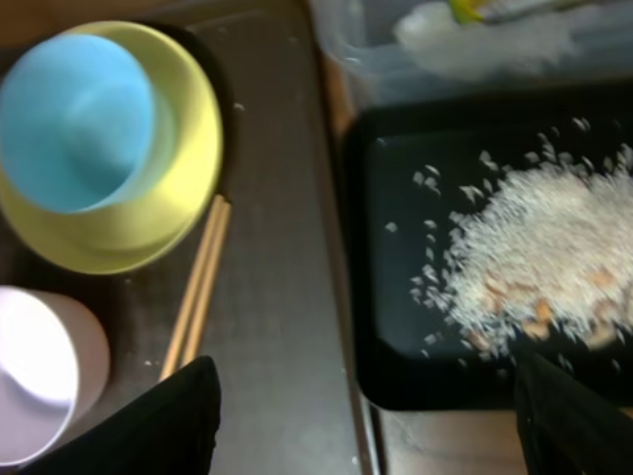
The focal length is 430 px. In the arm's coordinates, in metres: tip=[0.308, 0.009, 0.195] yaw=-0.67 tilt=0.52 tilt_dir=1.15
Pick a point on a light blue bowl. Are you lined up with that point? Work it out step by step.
Light blue bowl: at (74, 106)
Where the gripper would land: (401, 306)
Gap right in the picture ≈ -0.248 m
Gap up in the picture ≈ 0.148 m
Picture right, in the arm's axes = (cos(yaw), sin(yaw)) = (cos(-0.67), sin(-0.67)) = (0.784, -0.621)
Picture up, in the arm's axes = (-sin(yaw), cos(yaw)) = (0.621, 0.784)
Move = gap right × picture right + gap up × picture up = -0.248 × (0.784, -0.621) + 0.148 × (0.621, 0.784) = (-0.103, 0.270) m
Target = tip + move = (0.308, 0.009) + (-0.103, 0.270) = (0.205, 0.279) m
Length of the move = √((-0.103)² + 0.270²) = 0.289 m
Lined up (within 0.02 m)? 0.289 ≥ 0.02, so no
